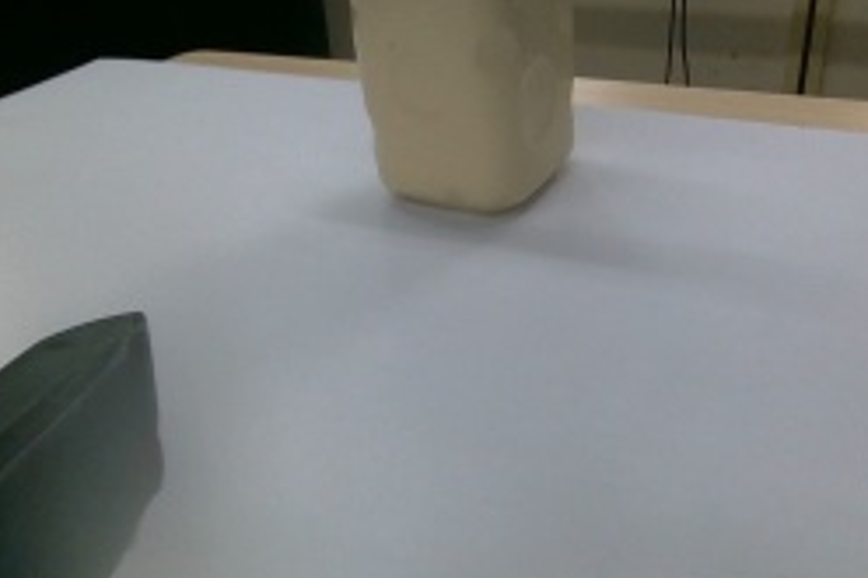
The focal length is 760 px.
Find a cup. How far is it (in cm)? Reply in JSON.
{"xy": [460, 29], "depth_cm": 30.1}
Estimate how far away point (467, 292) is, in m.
0.302
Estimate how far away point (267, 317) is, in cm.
30.4
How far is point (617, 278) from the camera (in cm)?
29.8
